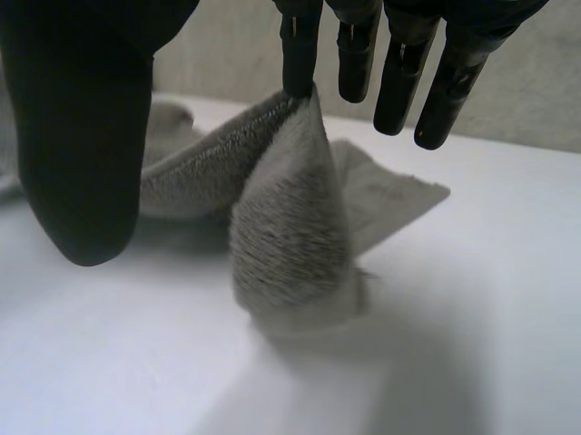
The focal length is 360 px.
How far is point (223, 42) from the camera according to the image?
805 mm

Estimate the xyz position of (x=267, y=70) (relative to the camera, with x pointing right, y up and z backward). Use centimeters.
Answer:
(-4.3, 31.5, -77.7)

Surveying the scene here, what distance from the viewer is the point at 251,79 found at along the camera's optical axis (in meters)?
0.808

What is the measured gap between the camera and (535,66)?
0.541m

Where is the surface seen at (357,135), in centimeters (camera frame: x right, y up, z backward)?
(12.6, 14.2, -64.3)

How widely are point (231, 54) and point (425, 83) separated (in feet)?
1.425

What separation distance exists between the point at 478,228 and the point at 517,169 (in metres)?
0.180

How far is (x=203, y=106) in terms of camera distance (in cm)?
84.3

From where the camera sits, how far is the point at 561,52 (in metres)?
0.519

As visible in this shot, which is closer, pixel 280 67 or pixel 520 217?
pixel 520 217

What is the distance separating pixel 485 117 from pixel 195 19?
2.145ft

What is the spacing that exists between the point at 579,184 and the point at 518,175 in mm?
71

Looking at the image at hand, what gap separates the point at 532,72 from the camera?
1.786 feet

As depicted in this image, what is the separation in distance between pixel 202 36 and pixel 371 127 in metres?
0.461

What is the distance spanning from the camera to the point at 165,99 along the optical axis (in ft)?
3.001

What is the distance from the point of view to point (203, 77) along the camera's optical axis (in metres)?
0.877

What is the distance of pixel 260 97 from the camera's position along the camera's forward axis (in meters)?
0.815

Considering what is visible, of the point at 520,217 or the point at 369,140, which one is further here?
the point at 369,140

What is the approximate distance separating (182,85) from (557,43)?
783mm

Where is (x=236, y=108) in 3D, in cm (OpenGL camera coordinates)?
(-11.8, 24.6, -82.8)
